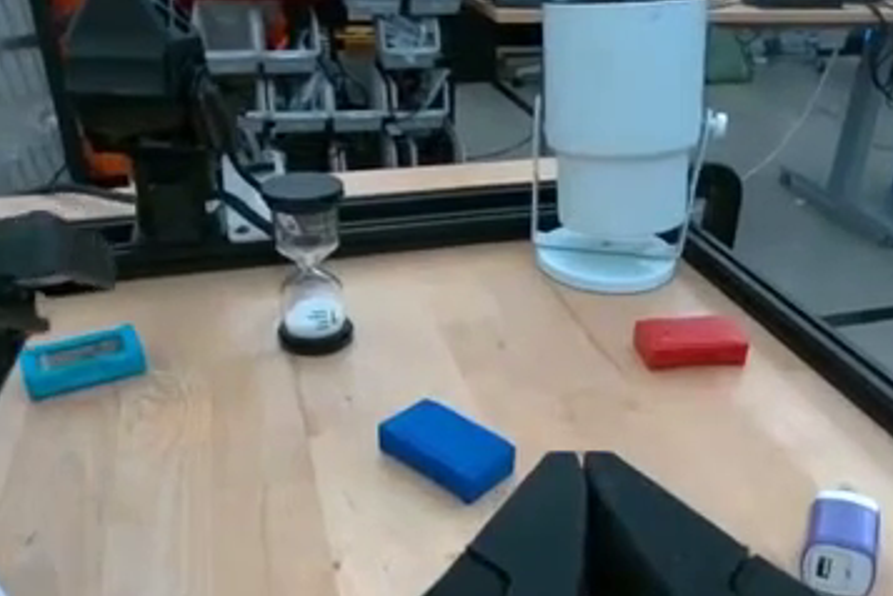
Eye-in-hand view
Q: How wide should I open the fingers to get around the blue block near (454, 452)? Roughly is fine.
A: 3 centimetres
